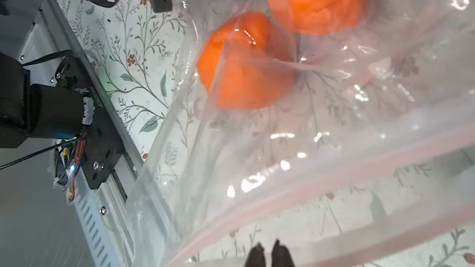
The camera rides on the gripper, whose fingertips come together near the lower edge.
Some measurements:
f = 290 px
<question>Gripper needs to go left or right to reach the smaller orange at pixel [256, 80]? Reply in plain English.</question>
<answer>It's left for the smaller orange at pixel [256, 80].</answer>
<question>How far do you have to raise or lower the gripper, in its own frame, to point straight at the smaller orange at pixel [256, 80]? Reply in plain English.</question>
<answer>0.008 meters up relative to the gripper axis.</answer>
